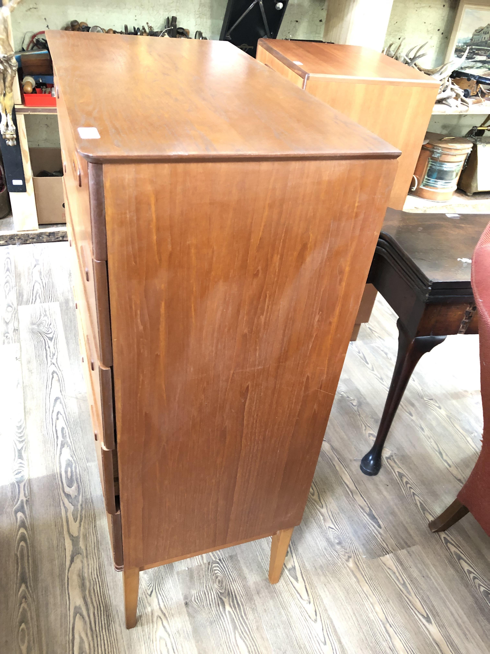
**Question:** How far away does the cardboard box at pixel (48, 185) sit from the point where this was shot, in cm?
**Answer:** The cardboard box at pixel (48, 185) sits about 300 cm away.

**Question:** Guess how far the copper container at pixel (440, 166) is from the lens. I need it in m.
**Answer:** Estimated at 3.37 m.

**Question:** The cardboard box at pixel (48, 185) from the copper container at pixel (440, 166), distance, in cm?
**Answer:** The distance is about 179 cm.

